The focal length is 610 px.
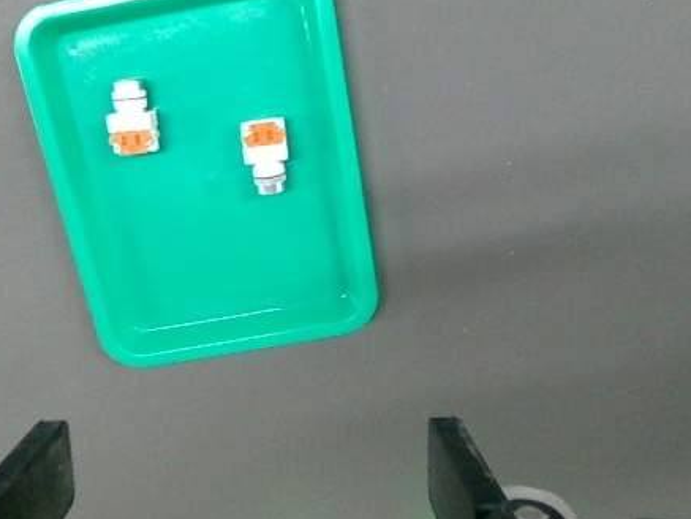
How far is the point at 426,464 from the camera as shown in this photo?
2.200 ft

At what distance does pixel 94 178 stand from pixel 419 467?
17.55 inches

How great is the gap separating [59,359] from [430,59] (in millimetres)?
458

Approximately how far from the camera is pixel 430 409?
64.9 cm

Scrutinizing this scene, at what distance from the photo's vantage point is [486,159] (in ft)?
1.855

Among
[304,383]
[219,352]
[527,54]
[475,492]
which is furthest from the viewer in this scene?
[304,383]

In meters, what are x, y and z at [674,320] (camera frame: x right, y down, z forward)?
(0.323, 0.059, 0.637)

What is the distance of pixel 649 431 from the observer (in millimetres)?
679

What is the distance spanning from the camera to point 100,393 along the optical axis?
61.1 centimetres

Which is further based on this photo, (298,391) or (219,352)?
(298,391)

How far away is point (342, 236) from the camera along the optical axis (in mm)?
570

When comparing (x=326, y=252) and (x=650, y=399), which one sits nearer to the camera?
(x=326, y=252)

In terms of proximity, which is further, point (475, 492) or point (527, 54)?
point (527, 54)

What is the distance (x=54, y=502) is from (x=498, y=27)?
50.6cm

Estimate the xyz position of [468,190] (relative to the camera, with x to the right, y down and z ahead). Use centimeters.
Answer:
(11.2, -6.4, 57.4)

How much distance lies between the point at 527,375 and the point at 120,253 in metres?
0.421

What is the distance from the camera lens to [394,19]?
20.39 inches

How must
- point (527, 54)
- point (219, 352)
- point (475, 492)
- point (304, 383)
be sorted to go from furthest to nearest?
point (304, 383)
point (219, 352)
point (527, 54)
point (475, 492)

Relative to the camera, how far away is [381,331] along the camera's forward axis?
61.5 cm

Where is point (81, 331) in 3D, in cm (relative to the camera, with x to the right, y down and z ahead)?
(-26.1, 7.1, 58.8)

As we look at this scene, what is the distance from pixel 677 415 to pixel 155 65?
627 millimetres

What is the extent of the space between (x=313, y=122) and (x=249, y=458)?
357 mm

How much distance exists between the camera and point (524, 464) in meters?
0.681
